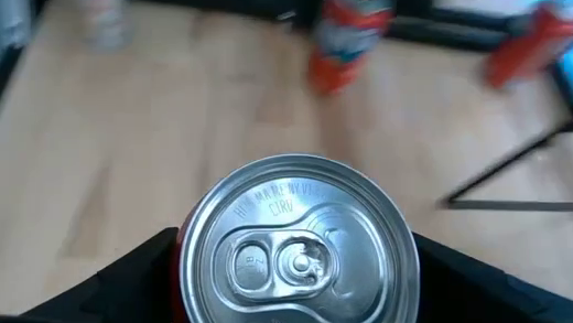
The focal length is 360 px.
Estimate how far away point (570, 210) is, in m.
0.438
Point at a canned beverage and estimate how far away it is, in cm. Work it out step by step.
Pixel: (295, 266)
Endpoints: (173, 266), (418, 266)
Size in the image = 418 - 173 = 245 px
Actual size ~ 5.8 cm
Depth = focal length * actual size / size in the image = 360 * 5.8 / 245 = 8.5 cm
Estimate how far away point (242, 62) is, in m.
0.466
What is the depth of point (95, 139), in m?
0.378
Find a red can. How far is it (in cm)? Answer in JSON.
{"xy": [526, 53], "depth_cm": 45.3}
